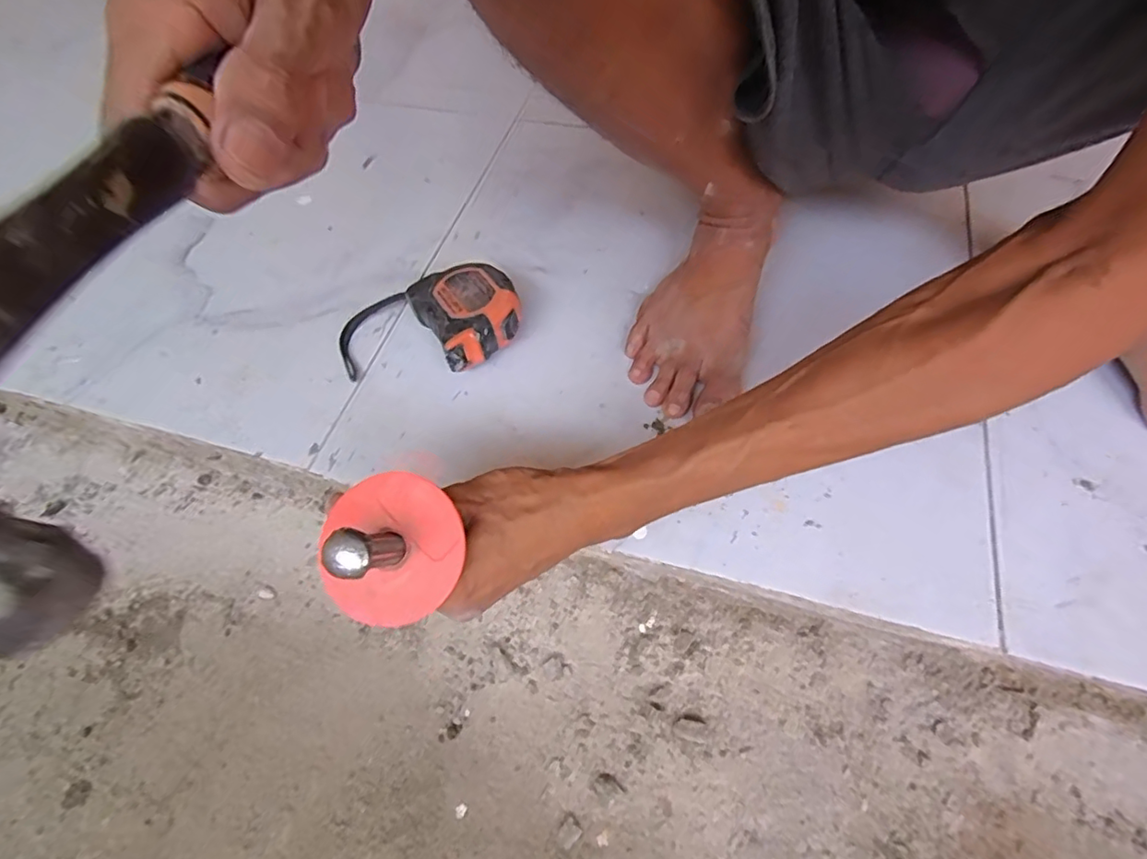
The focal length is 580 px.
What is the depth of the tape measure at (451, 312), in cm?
49.9
